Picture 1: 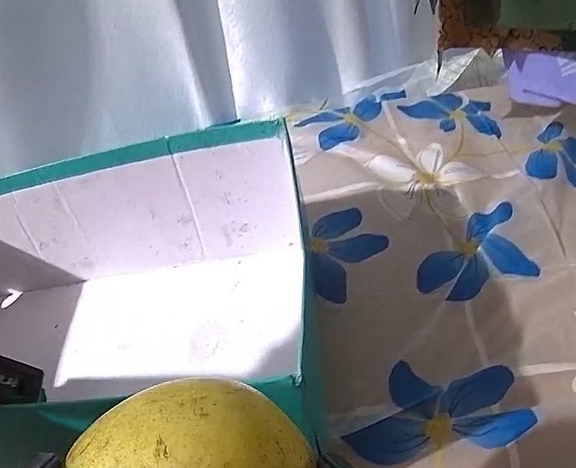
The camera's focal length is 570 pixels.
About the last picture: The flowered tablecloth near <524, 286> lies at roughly 0.36 metres from the camera.
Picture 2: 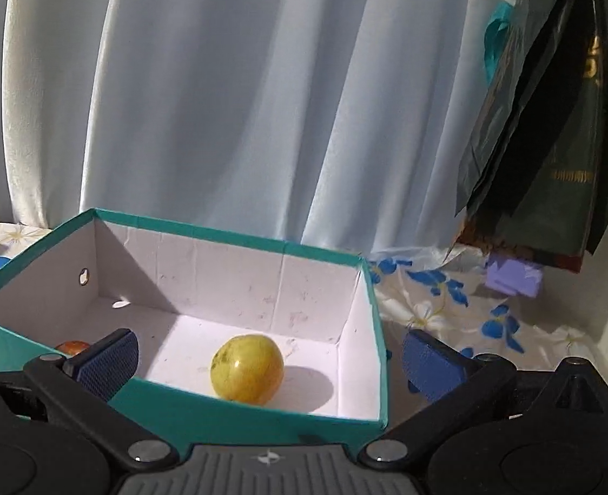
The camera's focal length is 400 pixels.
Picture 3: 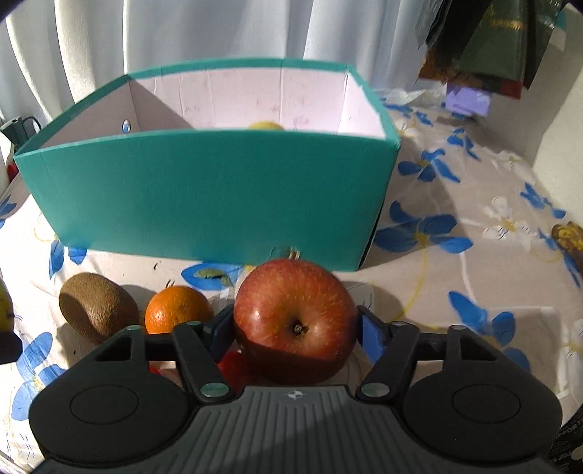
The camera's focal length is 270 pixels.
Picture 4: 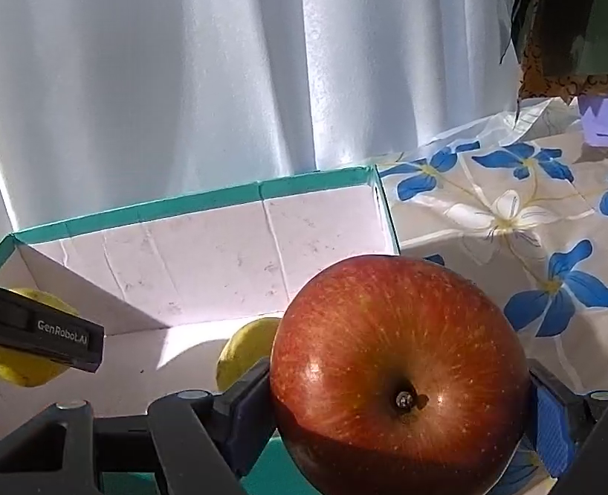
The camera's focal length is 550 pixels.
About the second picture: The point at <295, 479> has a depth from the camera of 0.05 metres.
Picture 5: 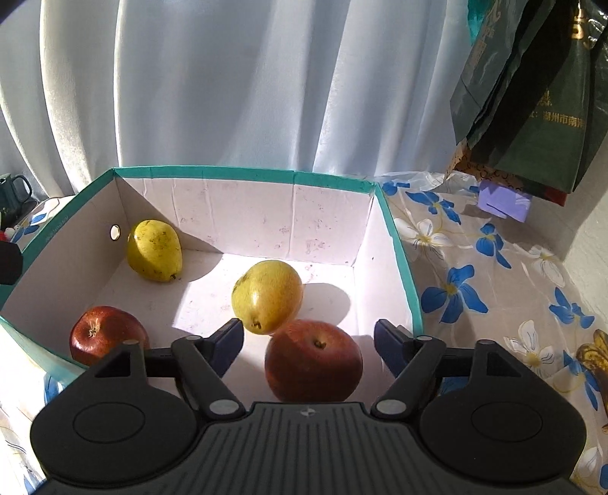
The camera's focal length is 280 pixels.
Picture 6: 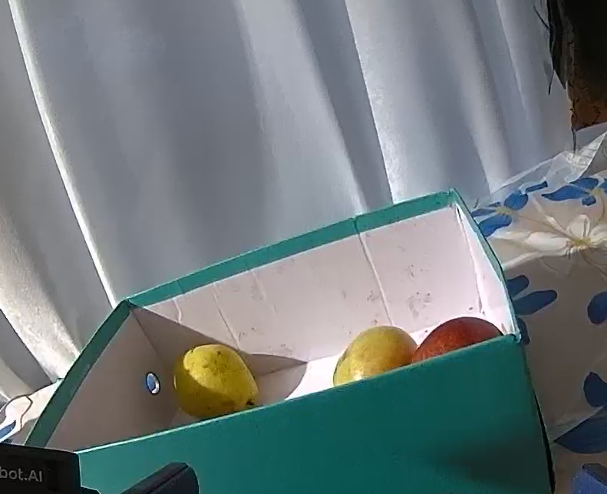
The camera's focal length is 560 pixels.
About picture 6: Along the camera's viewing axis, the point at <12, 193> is 0.57 metres out.
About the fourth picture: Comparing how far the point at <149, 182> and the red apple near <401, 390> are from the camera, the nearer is the red apple near <401, 390>.
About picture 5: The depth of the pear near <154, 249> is 0.25 metres.
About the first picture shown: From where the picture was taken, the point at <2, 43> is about 0.49 metres away.
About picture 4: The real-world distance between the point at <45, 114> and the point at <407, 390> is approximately 0.51 metres.
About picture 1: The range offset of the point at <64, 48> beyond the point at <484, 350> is 0.19 metres.
